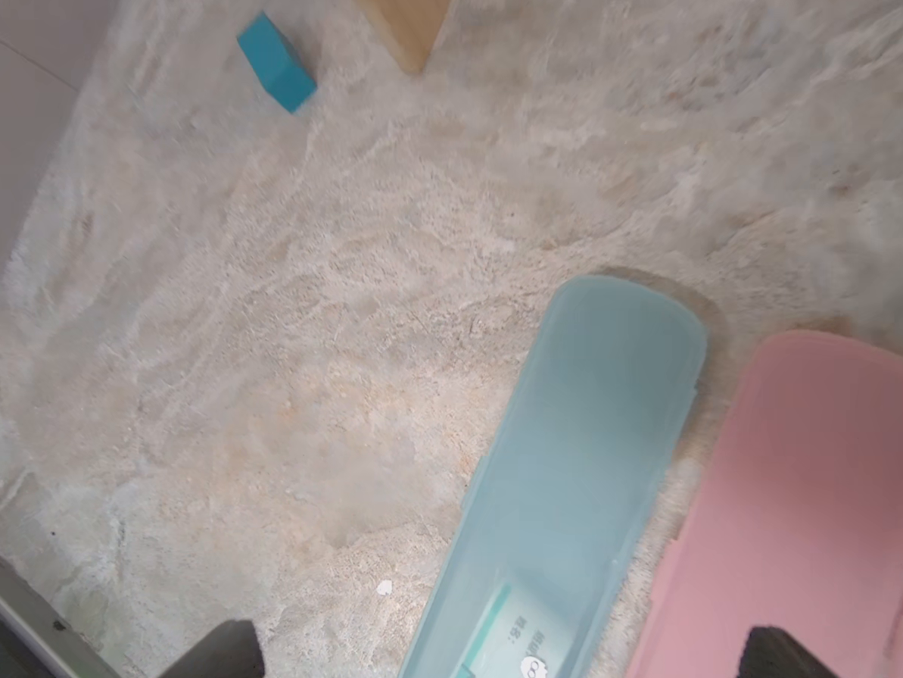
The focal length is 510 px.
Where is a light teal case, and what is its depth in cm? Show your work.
Position in the image: (572, 469)
Edge pixels: (465, 498), (627, 562)
Apparent span = sqrt((627 - 465)^2 + (562 - 498)^2) = 174 px
Real span ≈ 7.9 cm
Distance from the camera = focal length * real span / apparent span = 510 * 7.9 / 174 = 23.2 cm
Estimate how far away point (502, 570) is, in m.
0.25
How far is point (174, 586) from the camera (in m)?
0.32
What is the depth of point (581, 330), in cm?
25.1
